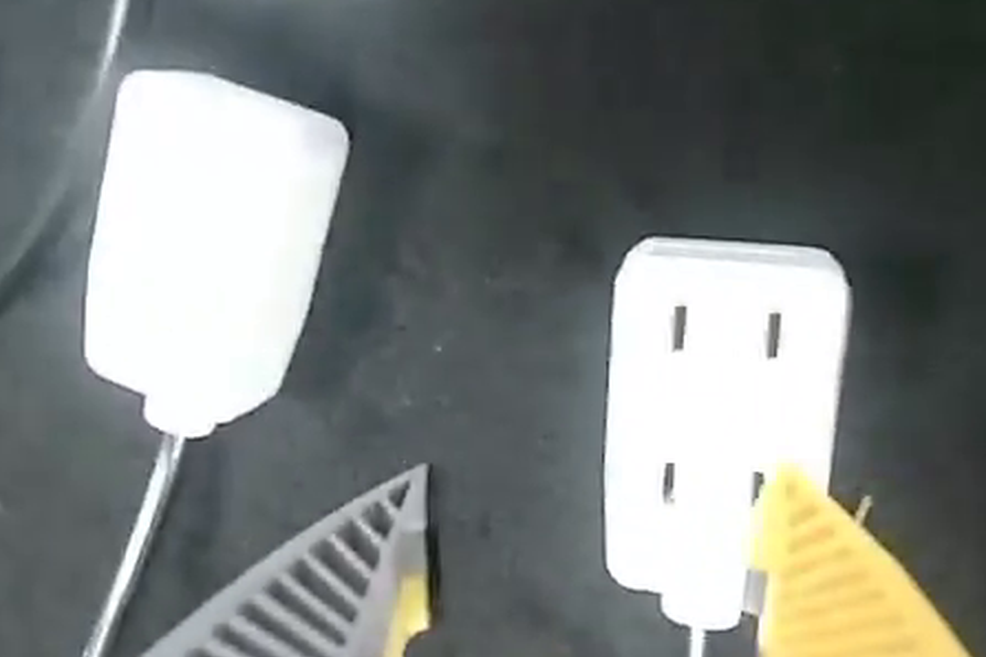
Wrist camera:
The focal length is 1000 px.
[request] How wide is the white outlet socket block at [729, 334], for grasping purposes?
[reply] ~29 millimetres.
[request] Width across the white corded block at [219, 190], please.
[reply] ~34 millimetres.
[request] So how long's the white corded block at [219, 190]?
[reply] ~58 millimetres.
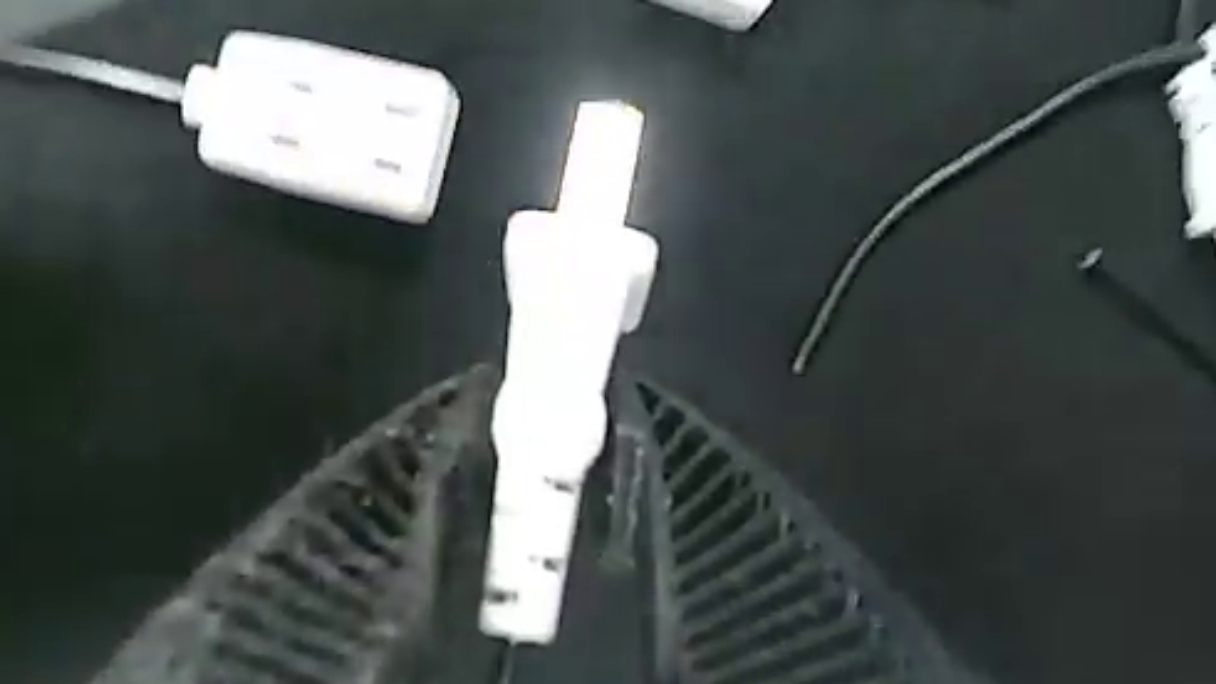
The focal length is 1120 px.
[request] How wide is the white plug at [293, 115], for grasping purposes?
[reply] ~31 millimetres.
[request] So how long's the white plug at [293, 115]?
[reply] ~57 millimetres.
